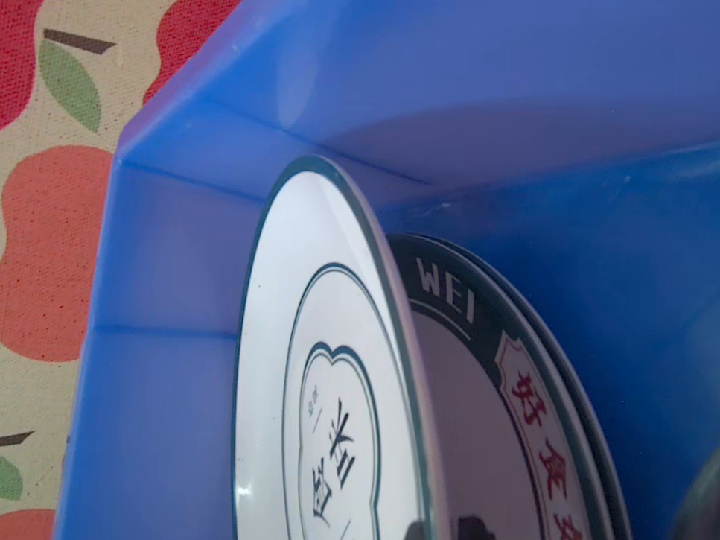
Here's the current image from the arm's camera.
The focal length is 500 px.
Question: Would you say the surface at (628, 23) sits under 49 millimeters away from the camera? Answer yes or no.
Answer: No

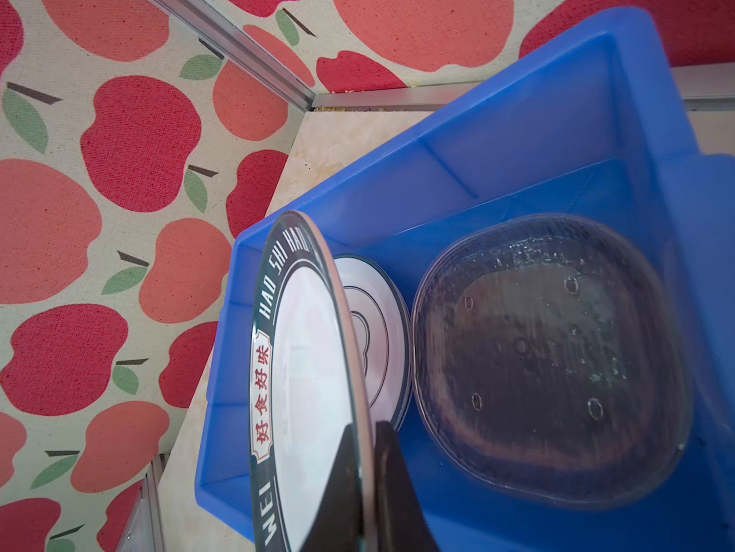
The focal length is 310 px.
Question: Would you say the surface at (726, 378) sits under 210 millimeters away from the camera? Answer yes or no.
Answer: Yes

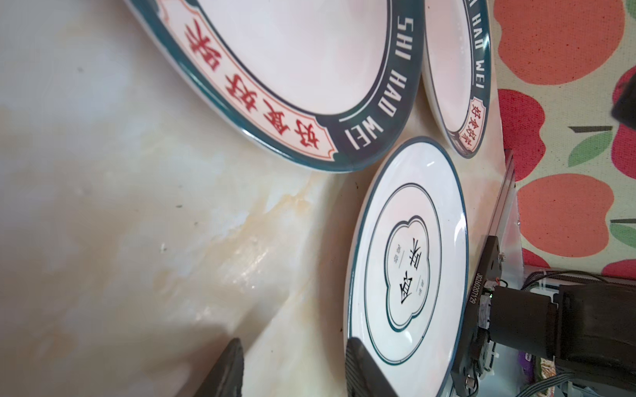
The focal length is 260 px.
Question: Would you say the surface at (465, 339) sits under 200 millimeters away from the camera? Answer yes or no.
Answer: No

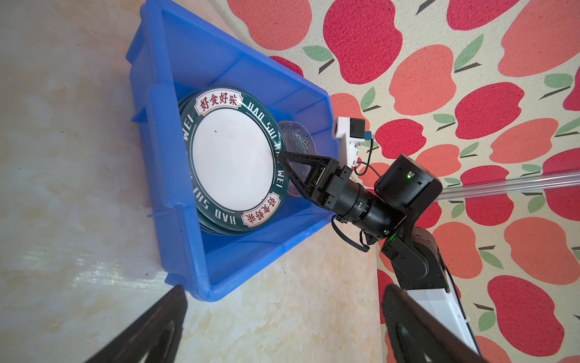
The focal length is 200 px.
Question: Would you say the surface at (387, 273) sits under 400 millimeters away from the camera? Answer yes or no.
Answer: No

